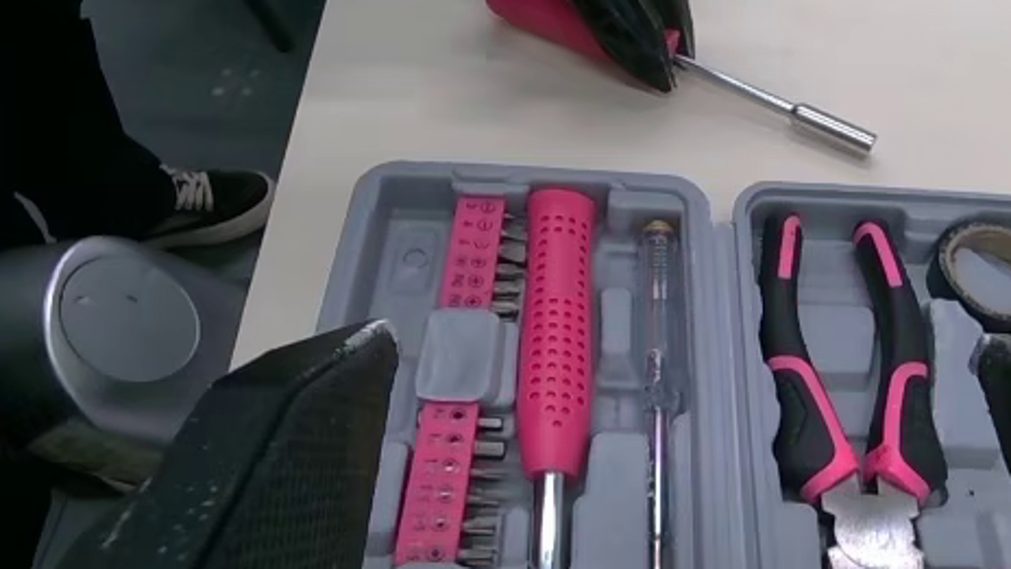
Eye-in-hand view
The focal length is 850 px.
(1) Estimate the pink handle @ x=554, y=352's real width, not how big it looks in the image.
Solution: Around 2 centimeters across.
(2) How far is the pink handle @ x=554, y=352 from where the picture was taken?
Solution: Its depth is about 25 centimeters.
